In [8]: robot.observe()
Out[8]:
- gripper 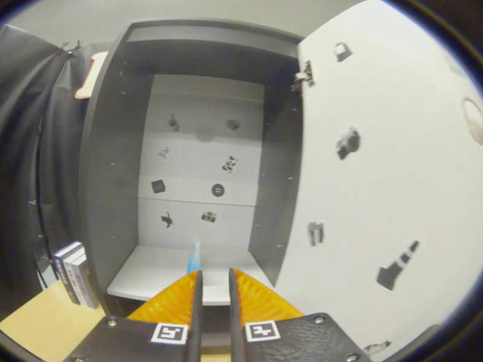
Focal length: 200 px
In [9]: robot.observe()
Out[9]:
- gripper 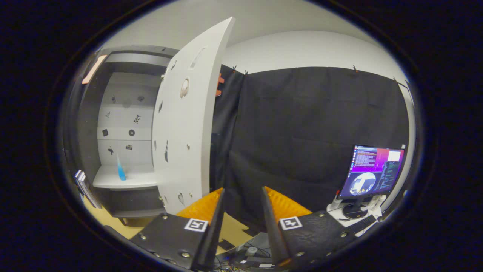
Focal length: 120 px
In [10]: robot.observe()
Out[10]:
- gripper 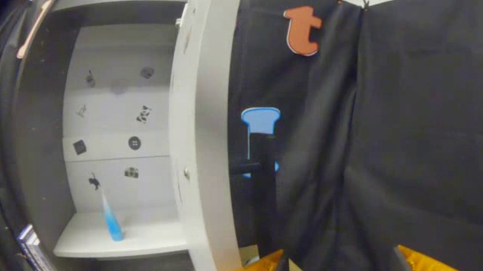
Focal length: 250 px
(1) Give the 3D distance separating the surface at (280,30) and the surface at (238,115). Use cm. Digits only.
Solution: 44.3
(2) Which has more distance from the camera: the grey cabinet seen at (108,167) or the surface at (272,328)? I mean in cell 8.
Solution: grey cabinet seen at (108,167)
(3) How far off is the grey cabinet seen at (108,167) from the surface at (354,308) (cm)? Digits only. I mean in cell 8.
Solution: 43.7
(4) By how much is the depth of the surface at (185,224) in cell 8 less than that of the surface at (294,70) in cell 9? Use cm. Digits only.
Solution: 26.0
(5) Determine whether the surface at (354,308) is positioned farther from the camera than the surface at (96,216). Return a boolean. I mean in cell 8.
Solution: False
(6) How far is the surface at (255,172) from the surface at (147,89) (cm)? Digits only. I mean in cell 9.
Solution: 107.2
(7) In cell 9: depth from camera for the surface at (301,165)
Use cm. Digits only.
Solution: 78.2
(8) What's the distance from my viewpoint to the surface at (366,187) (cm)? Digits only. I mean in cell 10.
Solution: 94.9
